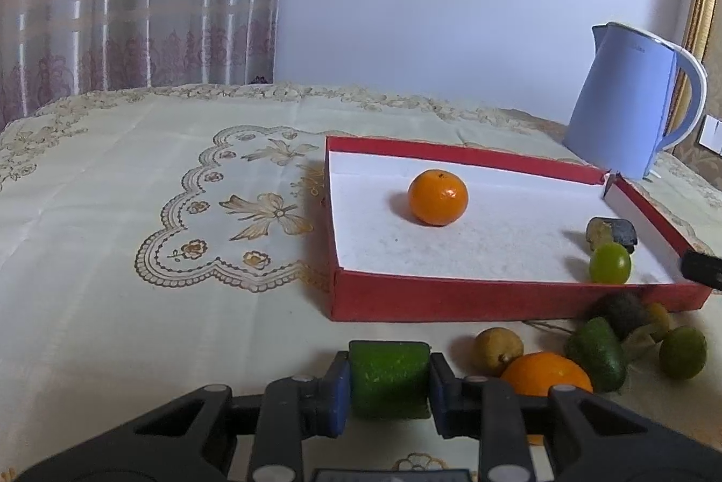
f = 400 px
If the blue kettle and the orange @ [437, 193] swapped places, would the blue kettle end up farther right in the picture?

no

Dragging both straight at the camera, does the blue kettle reach it before the orange @ [437, 193]?

no

Scrolling through this picture from its lower end, which of the green tomato @ [611, 260] or the blue kettle do you come across first?

the green tomato

If the arm slides the orange @ [437, 193] to the left in the image, does that move it toward or away from the green tomato @ [611, 260]?

away from

If a flash went off at the camera, which object would its light reach last, the blue kettle or the orange @ [437, 193]?

the blue kettle

Imagine wiping the image blank with a sideways stroke beginning at the right border. Does the blue kettle vanish ahead of the centre point?

yes

